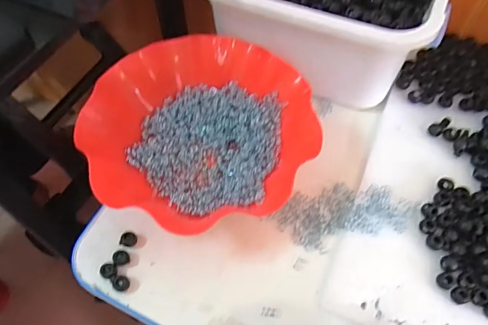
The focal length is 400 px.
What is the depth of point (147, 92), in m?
0.374
